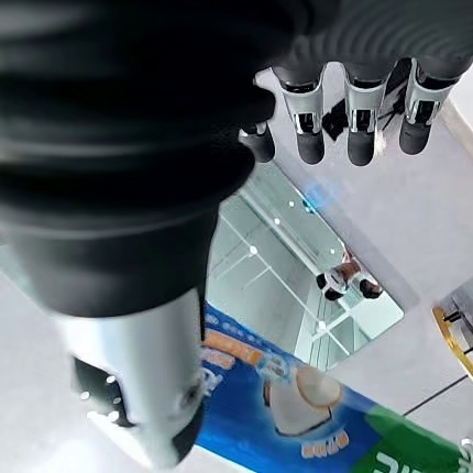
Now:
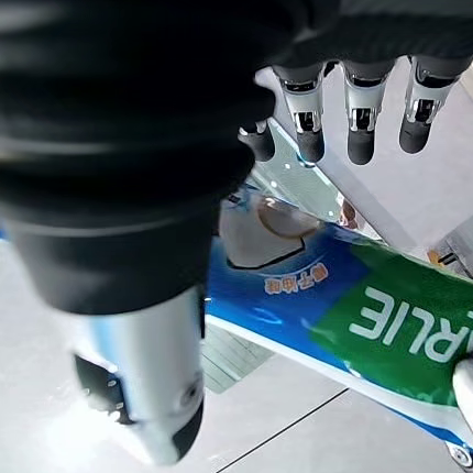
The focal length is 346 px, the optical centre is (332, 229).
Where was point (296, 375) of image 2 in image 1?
hidden
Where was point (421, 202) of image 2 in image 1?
[427, 259]
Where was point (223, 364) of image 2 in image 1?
hidden
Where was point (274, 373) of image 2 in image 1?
hidden
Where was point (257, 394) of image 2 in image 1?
hidden
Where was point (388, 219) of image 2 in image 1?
[393, 274]
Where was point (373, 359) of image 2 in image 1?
out of view
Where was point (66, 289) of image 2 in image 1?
on the gripper
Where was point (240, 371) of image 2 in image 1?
hidden
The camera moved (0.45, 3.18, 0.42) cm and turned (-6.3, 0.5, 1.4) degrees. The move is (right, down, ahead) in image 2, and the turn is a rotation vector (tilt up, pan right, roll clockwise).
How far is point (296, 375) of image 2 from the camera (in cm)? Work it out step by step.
In image 1: hidden, so can't triangulate
Depth ≈ 78.5 cm
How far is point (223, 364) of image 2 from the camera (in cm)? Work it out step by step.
In image 1: hidden, so can't triangulate
Depth ≈ 79.3 cm
